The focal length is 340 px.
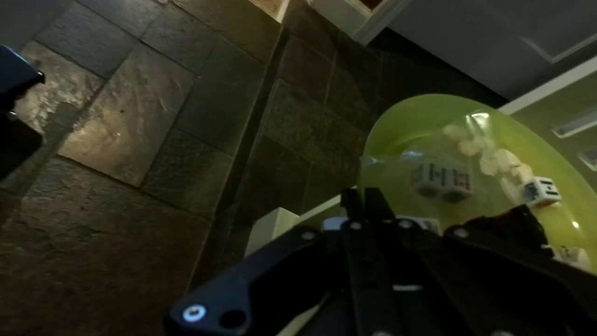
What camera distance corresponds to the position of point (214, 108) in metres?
0.764

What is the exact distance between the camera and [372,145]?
181 millimetres

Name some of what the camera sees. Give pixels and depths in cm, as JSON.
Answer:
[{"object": "plate", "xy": [415, 114], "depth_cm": 20.3}]

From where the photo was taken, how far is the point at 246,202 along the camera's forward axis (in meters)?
0.560

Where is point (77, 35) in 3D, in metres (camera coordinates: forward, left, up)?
(0.779, 0.508, 0.308)

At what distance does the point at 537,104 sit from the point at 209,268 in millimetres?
459

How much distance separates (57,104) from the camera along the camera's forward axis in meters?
0.696

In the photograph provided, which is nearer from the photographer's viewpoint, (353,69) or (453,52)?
(353,69)

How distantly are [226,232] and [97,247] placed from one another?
20.3 centimetres

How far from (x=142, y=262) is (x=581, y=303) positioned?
582 millimetres

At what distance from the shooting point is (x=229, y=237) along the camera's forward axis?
51.9 centimetres

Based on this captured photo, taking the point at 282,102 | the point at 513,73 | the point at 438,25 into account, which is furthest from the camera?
the point at 513,73

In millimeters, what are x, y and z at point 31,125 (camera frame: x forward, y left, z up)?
(657, 517, 87)

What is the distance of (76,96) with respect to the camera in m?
0.723

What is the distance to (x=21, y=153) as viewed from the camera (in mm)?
626

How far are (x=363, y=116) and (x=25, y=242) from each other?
0.685m

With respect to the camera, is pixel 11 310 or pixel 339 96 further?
pixel 339 96

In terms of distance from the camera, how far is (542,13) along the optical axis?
1.060 metres
